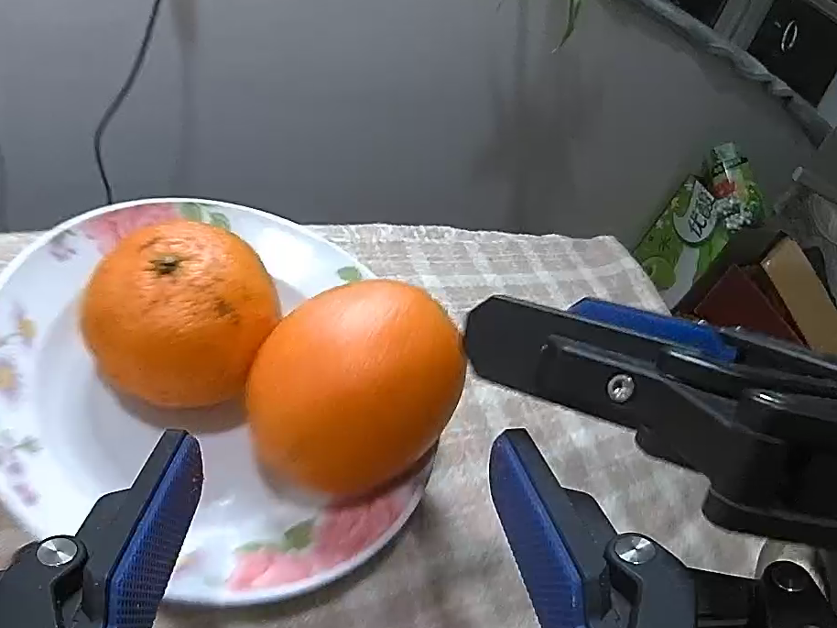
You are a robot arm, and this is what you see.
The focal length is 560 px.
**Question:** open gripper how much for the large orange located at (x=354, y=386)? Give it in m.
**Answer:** 0.074 m

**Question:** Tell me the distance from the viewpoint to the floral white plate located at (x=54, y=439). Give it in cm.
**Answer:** 17.2 cm

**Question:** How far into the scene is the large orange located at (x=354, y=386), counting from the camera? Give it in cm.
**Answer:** 16.1 cm

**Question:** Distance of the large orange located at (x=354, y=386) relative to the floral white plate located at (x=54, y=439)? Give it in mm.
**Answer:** 106 mm

